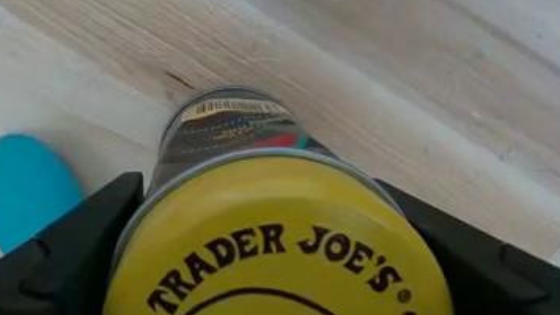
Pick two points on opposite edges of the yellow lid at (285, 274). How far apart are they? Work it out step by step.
Real size: about 4.2 cm
Edge pixels: (115, 274), (441, 274)
Size in the image = 441 - 115 = 326 px
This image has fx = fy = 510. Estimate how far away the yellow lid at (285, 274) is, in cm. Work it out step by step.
Depth = focal length * real size / size in the image = 510 * 4.2 / 326 = 6.6 cm
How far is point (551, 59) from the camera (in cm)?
16.6
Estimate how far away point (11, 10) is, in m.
0.172
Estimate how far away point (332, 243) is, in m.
0.063
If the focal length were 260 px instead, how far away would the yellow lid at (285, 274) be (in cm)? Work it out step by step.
Depth = focal length * real size / size in the image = 260 * 4.2 / 326 = 3.3 cm
